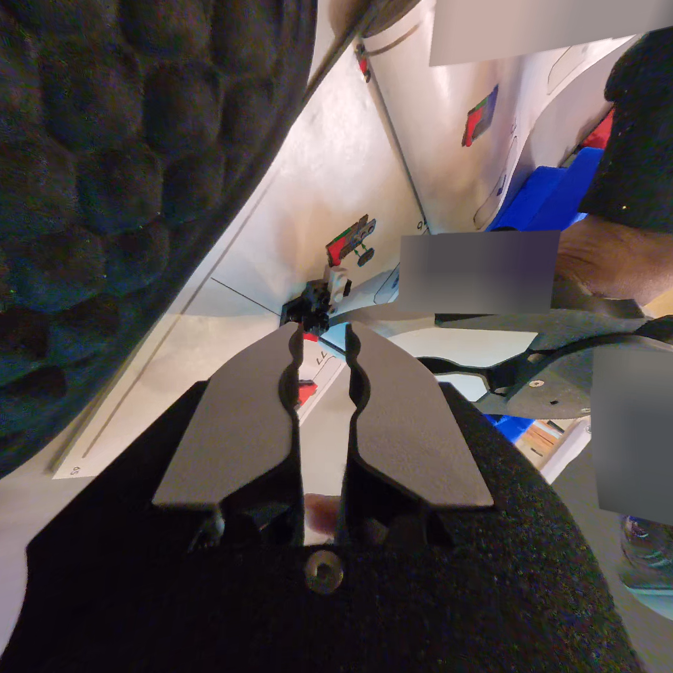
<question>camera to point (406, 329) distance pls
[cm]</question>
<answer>13.8</answer>
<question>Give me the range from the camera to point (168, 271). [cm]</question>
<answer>8.8</answer>
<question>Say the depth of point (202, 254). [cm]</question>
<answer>9.4</answer>
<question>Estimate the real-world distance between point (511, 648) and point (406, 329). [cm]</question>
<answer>10.6</answer>
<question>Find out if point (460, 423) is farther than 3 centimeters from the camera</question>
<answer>yes</answer>
